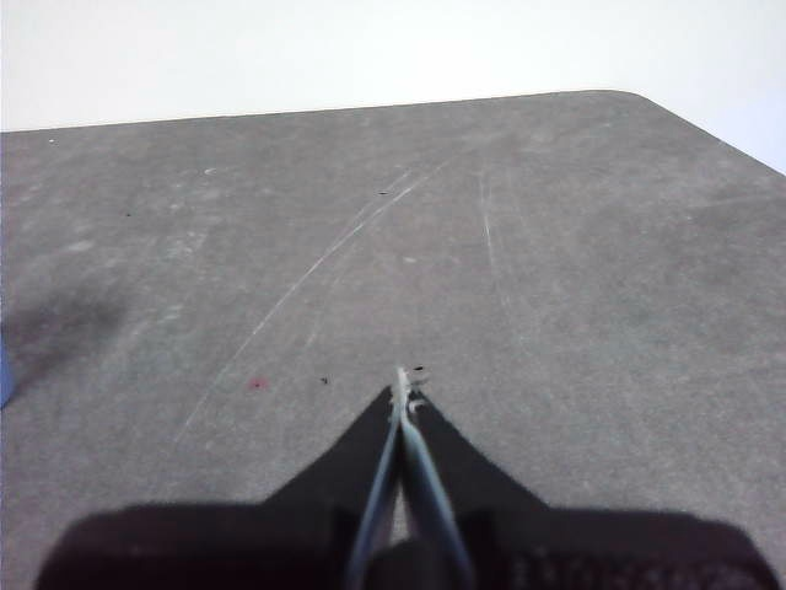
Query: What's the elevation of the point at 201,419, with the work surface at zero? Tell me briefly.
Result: Its height is 0.000 m.
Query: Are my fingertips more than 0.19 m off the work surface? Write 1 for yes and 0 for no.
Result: 0.
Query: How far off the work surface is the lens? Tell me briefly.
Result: The camera is at 0.207 m.
